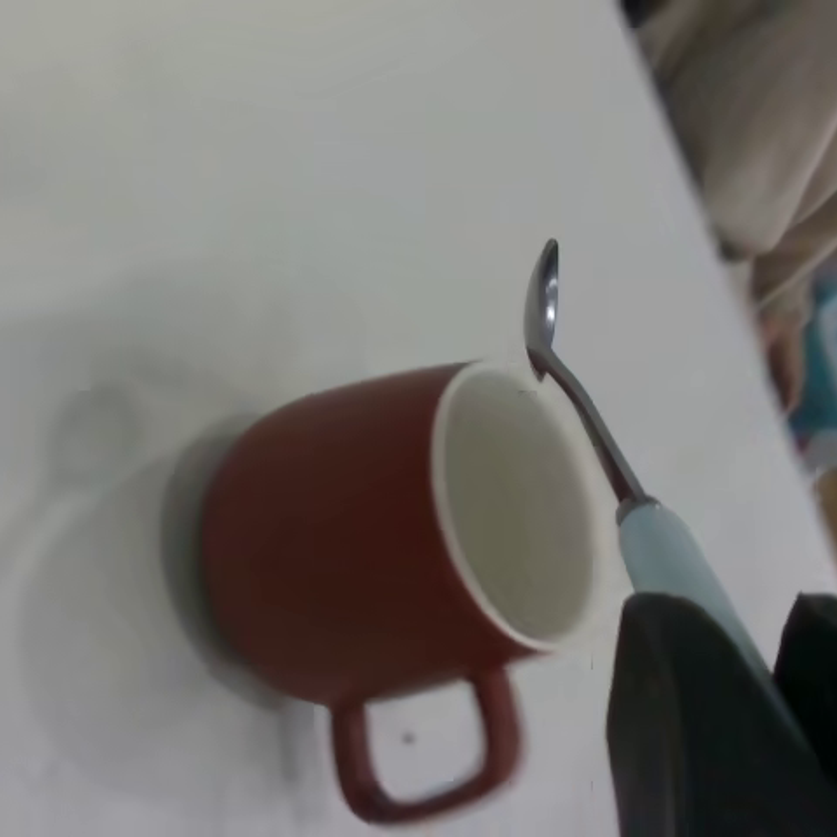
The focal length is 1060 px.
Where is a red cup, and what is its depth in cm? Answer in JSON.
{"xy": [396, 539], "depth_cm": 25.2}
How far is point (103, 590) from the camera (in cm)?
27.9
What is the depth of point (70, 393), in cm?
28.6
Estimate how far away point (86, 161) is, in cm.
31.1
